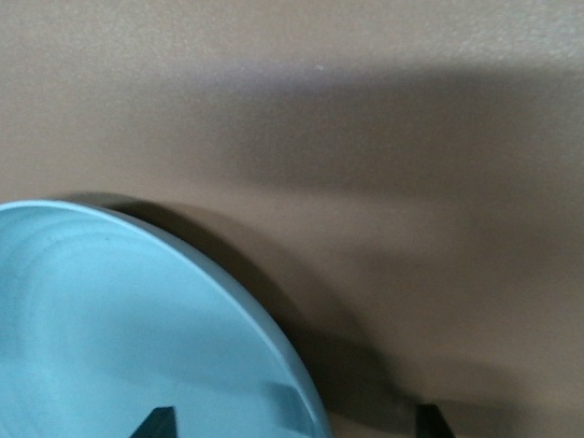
| forward gap from the jaw tips along the approach axis to the blue plate at [119, 335] | 1.0 inches. |
| Cam view up-or-down from the gripper's centerline for the blue plate at [119, 335] | Up. |
| gripper lateral delta to the blue plate at [119, 335] | Left 3.2 inches. |
